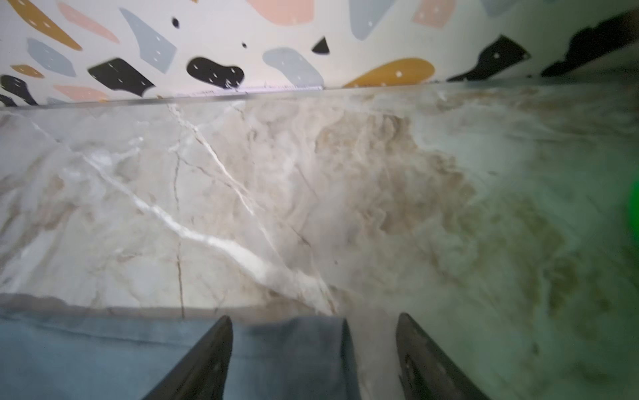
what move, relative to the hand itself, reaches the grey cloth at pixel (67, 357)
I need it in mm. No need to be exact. 139 millimetres to the left, 45 millimetres down, 15 millimetres forward
